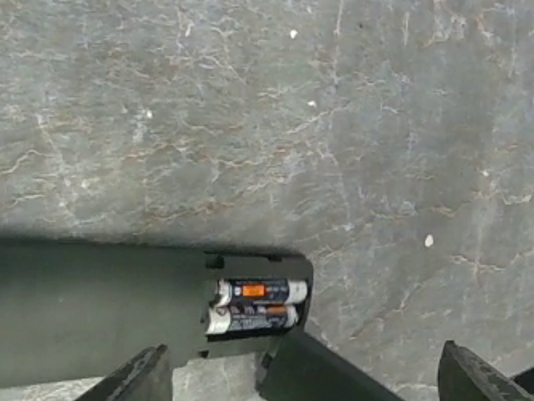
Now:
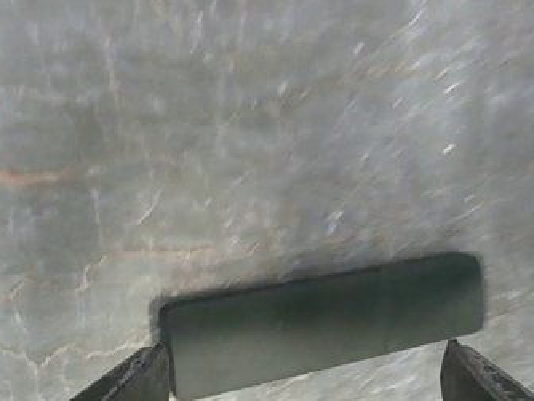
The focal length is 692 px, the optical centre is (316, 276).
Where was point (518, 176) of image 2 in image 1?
[366, 80]
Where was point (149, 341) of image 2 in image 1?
out of view
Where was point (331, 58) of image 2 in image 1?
out of view
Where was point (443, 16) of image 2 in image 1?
out of view
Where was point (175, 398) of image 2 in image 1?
out of view
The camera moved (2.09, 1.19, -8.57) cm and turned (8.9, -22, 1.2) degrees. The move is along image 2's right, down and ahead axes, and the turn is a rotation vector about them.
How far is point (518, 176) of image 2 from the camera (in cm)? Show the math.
Match in image 1: (366, 80)
Lens distortion: small
Corrected for the turn = (366, 80) rotated by (-8.9, 22, -1.2) degrees = (646, 175)
Parallax in x = 646 - 518 = 128 px
Pixels from centre = 646 - 316 = 330 px
Depth = (focal length × move right - pixels from centre × move ahead) / parallax = (692 × 2.09 - 330 × (-8.57)) / 128 = (1446.28 - (-2828.1)) / 128 = 4274.38 / 128 = 33.4 cm
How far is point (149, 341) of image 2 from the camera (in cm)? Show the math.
Match in image 1: out of view, so can't triangulate
Depth ≈ 26.6 cm
